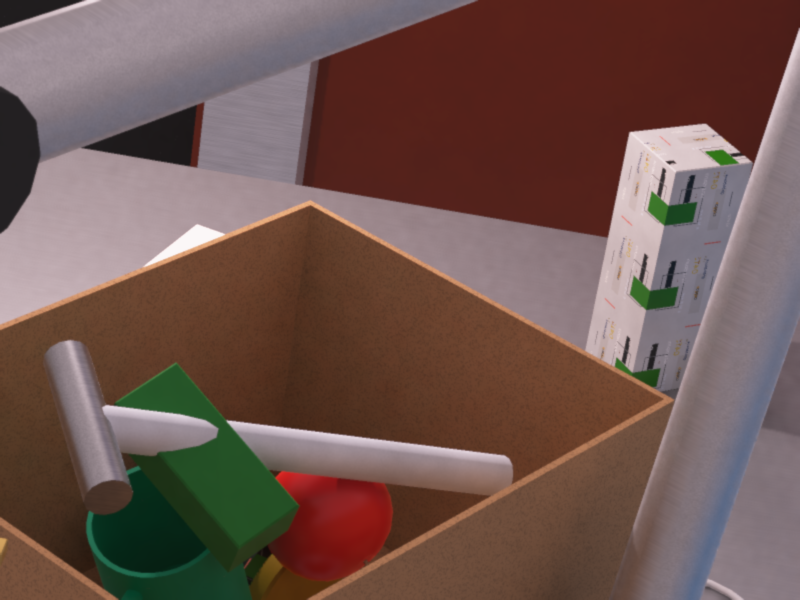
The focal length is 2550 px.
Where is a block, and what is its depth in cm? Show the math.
Pixel: (212, 475)
Edge pixels: (165, 496), (237, 435)
Span in pixels = √((237 − 165)² + (496 − 435)²) = 94 px
Physical span ≈ 5.4 cm
Distance = focal length × physical span ÷ span in pixels = 2550 × 5.4 ÷ 94 = 146.5 cm
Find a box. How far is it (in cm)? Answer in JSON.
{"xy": [665, 249], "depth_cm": 188.6}
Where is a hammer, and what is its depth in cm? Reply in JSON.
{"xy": [274, 447], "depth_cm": 145.3}
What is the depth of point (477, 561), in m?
1.42
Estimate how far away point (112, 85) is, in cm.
90.6
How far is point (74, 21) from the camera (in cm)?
90.8
